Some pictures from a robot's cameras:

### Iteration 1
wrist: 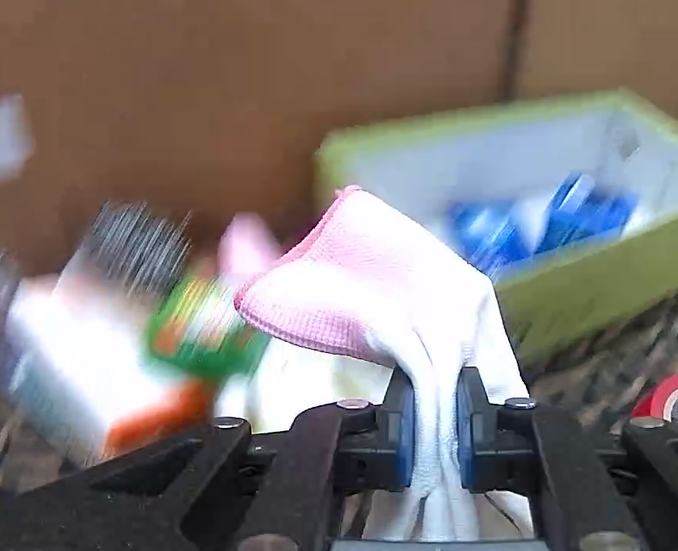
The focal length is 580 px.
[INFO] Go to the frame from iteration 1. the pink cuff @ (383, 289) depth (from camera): 16 cm.

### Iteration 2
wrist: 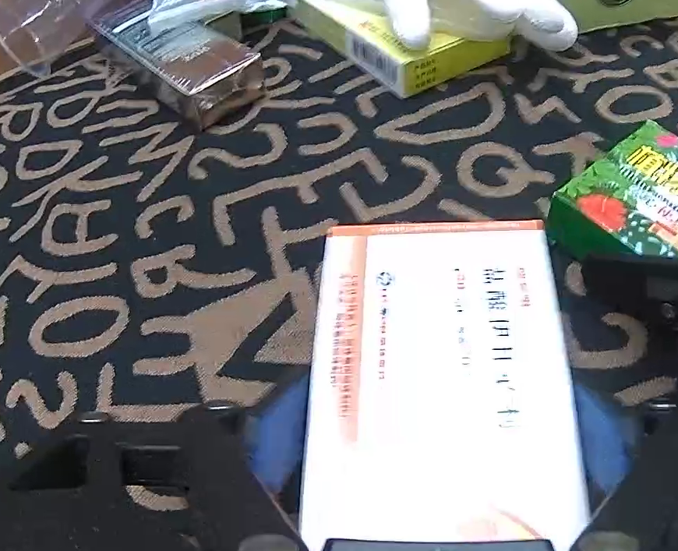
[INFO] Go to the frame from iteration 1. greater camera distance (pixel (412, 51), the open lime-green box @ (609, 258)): Pixel (412, 51).

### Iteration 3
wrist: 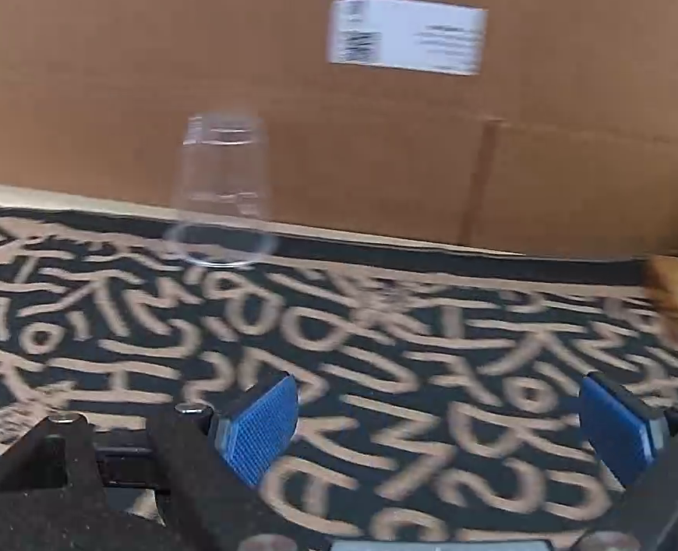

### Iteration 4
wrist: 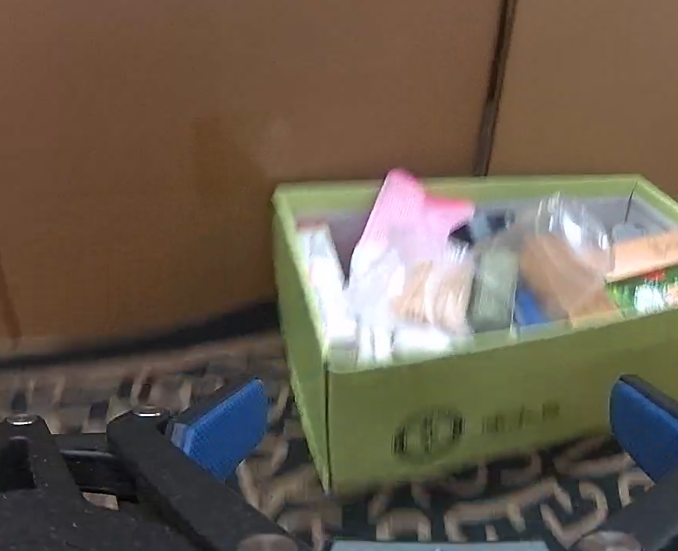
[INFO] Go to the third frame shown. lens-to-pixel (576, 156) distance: 33 cm.
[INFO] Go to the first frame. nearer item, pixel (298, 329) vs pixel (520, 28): Pixel (298, 329).
